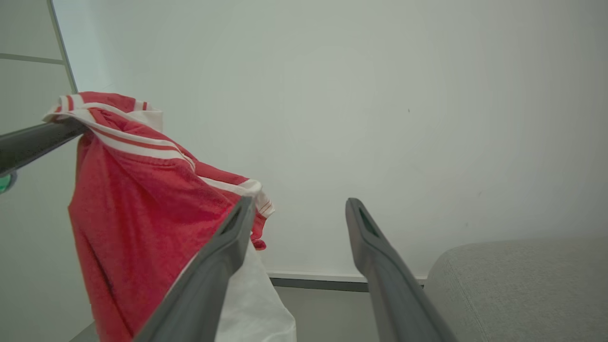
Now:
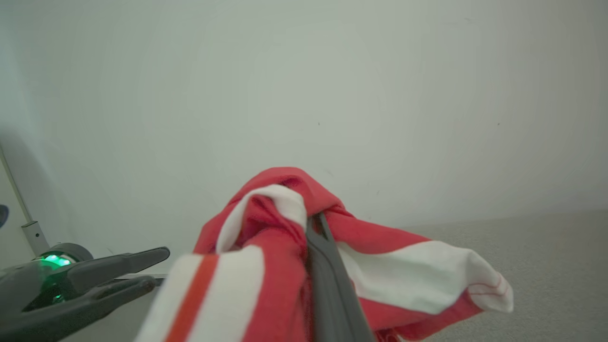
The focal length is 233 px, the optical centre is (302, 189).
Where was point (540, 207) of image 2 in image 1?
out of view
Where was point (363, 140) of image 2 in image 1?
[457, 122]
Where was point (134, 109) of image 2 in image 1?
[202, 101]
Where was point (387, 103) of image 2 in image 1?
[491, 74]
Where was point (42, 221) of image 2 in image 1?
hidden
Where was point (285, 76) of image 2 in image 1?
[362, 51]
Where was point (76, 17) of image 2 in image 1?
[147, 10]
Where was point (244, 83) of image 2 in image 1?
[315, 63]
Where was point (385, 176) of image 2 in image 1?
[484, 166]
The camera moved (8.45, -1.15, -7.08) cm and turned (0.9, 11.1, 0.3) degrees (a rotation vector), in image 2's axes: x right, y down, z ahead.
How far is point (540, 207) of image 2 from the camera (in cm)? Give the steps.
Match in image 1: out of view, so can't triangulate
Estimated depth ≈ 72.6 cm
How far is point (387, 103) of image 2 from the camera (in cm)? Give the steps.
Match in image 1: (491, 74)
Lens distortion: too large to triangulate
Estimated depth ≈ 67.4 cm
